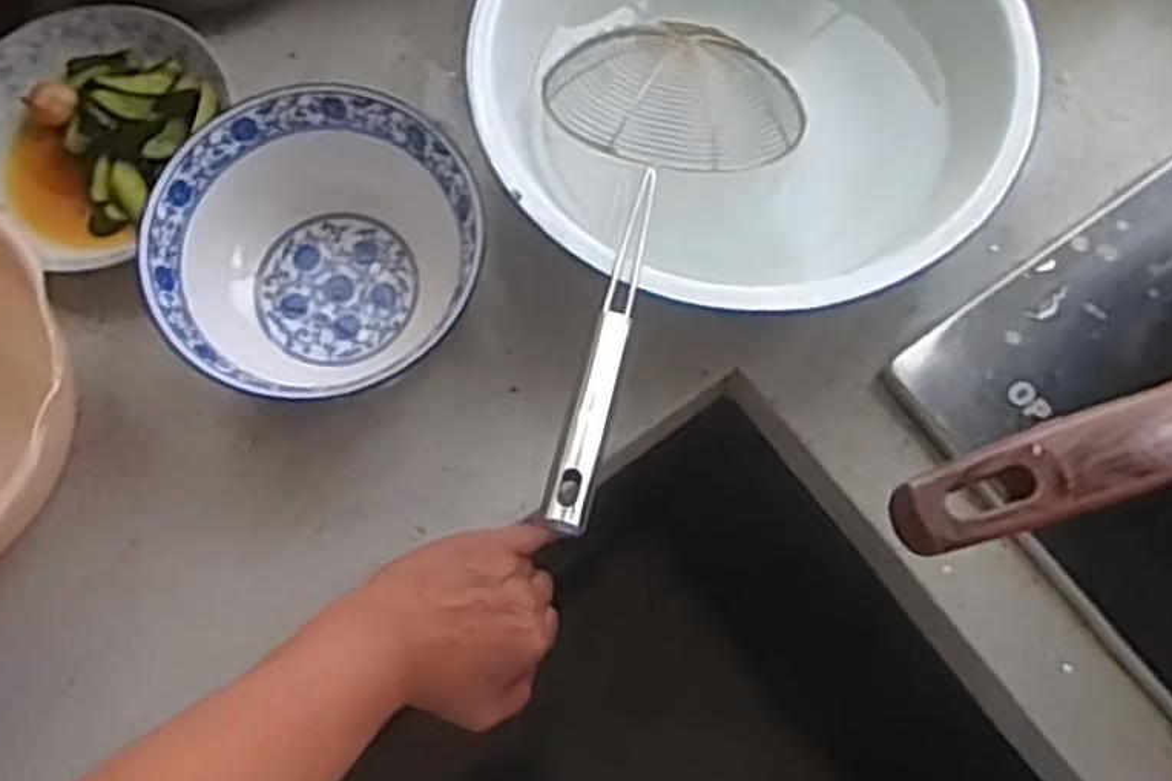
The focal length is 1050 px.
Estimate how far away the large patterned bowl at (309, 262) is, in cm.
56.6
